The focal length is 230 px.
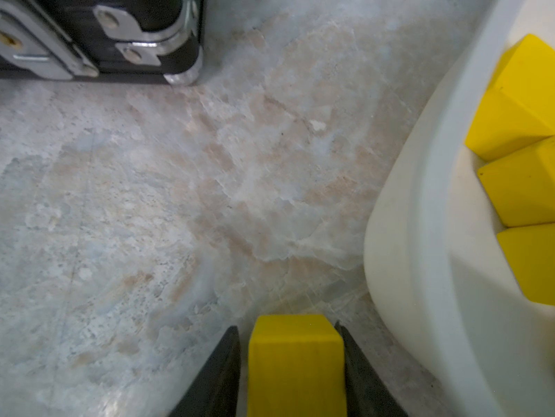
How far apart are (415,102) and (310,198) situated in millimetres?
73

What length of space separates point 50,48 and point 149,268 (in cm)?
8.3

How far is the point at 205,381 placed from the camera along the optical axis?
0.221ft

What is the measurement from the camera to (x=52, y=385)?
9.3cm

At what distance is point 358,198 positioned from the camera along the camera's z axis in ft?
0.359

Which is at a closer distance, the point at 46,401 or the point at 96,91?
the point at 46,401

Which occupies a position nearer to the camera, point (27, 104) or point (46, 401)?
point (46, 401)

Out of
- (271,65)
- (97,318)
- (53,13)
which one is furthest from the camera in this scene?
(271,65)

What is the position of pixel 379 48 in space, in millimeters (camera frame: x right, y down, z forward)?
(55, -80, 124)

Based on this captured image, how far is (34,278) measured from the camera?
99 millimetres

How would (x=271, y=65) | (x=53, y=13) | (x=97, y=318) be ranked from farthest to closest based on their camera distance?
1. (x=271, y=65)
2. (x=97, y=318)
3. (x=53, y=13)

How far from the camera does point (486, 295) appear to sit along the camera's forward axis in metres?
0.101

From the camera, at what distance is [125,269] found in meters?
0.101

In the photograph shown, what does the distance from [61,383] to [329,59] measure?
0.178 meters

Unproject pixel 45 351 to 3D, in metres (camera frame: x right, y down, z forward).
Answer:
(-0.092, 0.053, 0.095)

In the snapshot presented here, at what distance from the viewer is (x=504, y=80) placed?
8.7cm

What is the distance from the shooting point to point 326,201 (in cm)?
10.9

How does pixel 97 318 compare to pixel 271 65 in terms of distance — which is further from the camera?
pixel 271 65

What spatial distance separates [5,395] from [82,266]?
0.161 feet

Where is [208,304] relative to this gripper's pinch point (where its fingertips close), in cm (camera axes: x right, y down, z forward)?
(-3.1, -1.2, 0.4)

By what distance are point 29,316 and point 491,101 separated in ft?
0.669

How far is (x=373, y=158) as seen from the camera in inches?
4.45

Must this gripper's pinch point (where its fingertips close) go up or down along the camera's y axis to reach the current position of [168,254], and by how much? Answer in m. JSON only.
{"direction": "up", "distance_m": 0.031}

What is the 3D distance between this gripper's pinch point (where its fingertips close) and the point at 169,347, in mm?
46

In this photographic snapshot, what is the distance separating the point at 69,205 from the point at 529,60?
0.196 meters

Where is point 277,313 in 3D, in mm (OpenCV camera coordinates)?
(0, 42, 100)

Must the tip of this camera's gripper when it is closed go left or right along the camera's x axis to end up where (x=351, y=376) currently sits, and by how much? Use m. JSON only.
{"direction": "right", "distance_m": 0.020}
